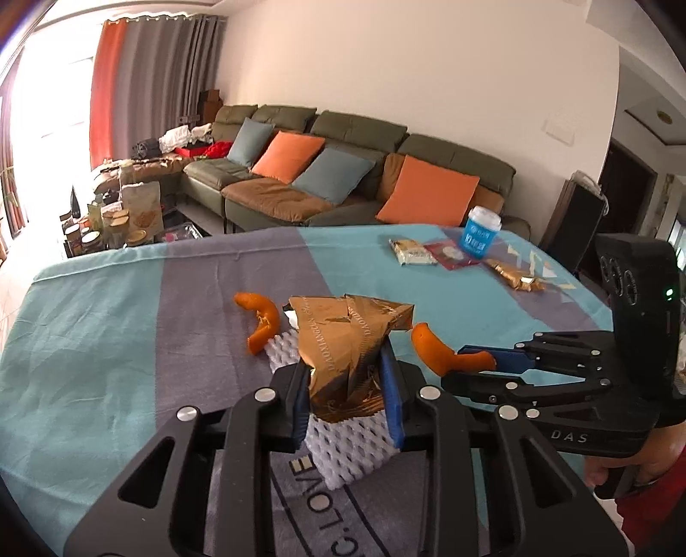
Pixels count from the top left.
Query: What's the length of the vector from the green sofa near (x=343, y=141) to the surface at (x=166, y=233)? (Unit: metres)
Result: It's about 1.30 metres.
Query: Answer this for the image: the surface at (x=241, y=181) closer to the camera than the crumpled gold foil wrapper near (x=347, y=338)?
Result: Nope
Query: How far does the green sofa near (x=343, y=141) lie from the point of view of this shot? (Unit: metres)
Result: Its depth is about 1.64 metres.
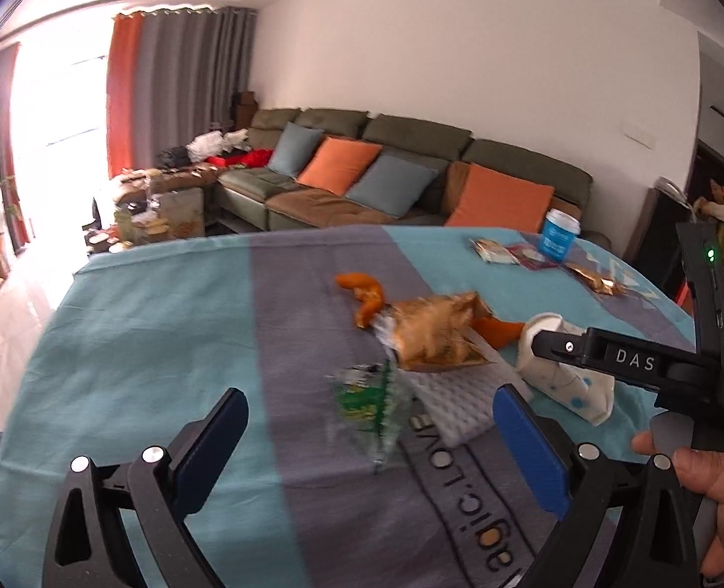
Query: What's the length of the vector from the gold foil bag near (x=435, y=337) to the surface at (x=279, y=67)? (Unit: metres)
Result: It's about 3.54 metres.
Query: Answer this for the image: the gold foil bag near (x=435, y=337) closer to the camera than the surface at (x=307, y=131)?
Result: Yep
Query: How far does the surface at (x=279, y=67) lie from the point of view of this shot? (Unit: metres)
Result: Its depth is about 2.52 metres.
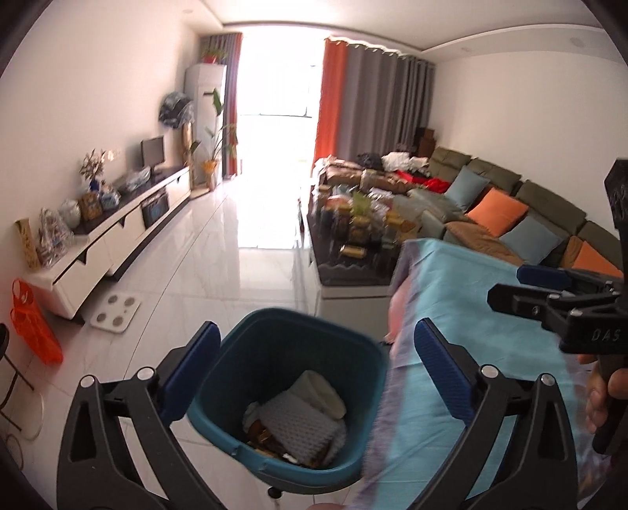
Query: What's the length of the vector from the coffee table near (x=353, y=274) to the floor scale near (x=116, y=314)? (Unit: metres)
Result: It's about 1.31 metres.
Query: Answer this for the image: the floor scale near (x=116, y=314) closer to the camera than the surface at (x=169, y=270)?
Result: Yep
Query: How far does the surface at (x=446, y=114) lie from the point of view of this shot? (Unit: metres)
Result: Its depth is about 2.80 metres.
